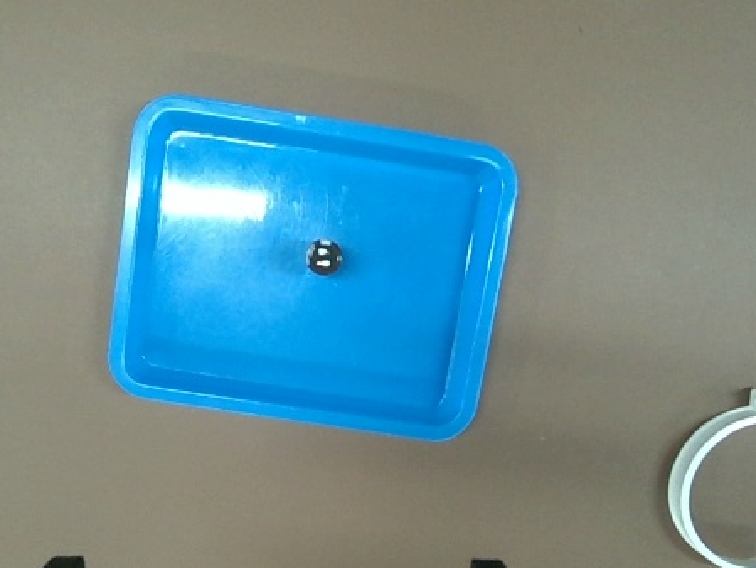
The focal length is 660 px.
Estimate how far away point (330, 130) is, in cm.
55.2
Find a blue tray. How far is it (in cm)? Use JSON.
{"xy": [179, 326], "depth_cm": 60.4}
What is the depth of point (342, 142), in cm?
56.4
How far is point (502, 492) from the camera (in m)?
0.635
